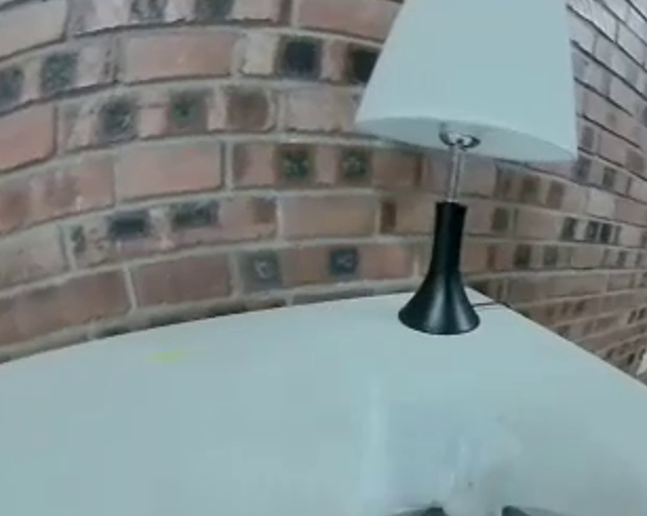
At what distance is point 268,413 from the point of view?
8.58 inches

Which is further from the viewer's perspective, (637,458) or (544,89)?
(544,89)

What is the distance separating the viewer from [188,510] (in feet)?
0.476

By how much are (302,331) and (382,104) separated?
0.227 meters

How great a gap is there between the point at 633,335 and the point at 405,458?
1.035 m

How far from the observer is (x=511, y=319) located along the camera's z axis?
1.124 feet

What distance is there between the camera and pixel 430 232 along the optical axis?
451 millimetres

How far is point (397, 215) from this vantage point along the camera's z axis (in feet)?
1.429

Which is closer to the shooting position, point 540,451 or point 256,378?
point 540,451

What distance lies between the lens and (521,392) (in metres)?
0.201

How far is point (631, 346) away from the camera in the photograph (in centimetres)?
66.8

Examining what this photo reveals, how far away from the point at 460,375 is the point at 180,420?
22.2cm

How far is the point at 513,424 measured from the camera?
6.65 inches

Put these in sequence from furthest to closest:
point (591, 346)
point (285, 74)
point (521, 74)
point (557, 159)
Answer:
point (591, 346) → point (285, 74) → point (557, 159) → point (521, 74)

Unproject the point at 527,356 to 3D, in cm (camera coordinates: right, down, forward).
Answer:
(19.3, 9.1, 25.3)

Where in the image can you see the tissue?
(471,485)

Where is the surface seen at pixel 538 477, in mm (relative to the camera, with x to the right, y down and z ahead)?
(114, 123, 122)

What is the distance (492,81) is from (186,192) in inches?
12.52

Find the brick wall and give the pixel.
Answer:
[95,53]

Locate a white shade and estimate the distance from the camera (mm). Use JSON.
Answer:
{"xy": [462, 118], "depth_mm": 213}
